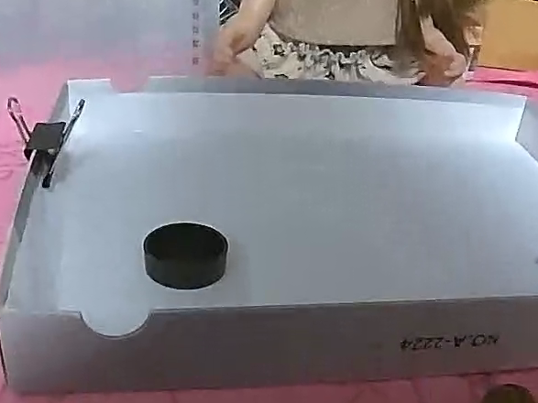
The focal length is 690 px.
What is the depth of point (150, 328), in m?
0.204
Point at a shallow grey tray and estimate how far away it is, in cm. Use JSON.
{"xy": [389, 223], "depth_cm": 32.3}
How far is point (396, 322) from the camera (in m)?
0.216
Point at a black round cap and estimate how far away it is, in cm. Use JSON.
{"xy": [181, 253], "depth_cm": 26.7}
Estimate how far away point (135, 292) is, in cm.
26.3
